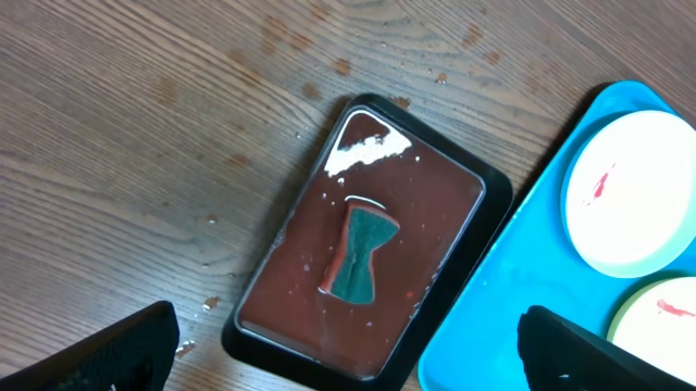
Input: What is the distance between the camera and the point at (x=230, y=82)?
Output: roughly 31.9 centimeters
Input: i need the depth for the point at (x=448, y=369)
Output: roughly 40.3 centimeters
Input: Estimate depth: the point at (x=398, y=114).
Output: roughly 34.5 centimeters
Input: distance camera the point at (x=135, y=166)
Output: roughly 31.6 centimeters
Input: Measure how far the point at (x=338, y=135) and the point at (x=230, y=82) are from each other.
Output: roughly 11.0 centimeters
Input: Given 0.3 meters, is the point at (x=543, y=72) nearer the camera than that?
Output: no
